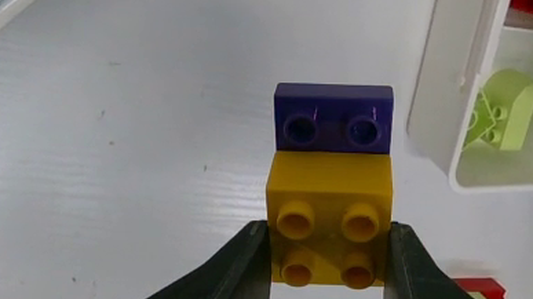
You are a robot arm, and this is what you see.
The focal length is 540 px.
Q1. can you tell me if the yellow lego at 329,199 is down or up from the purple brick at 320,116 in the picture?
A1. Down

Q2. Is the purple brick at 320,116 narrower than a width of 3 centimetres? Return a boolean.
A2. True

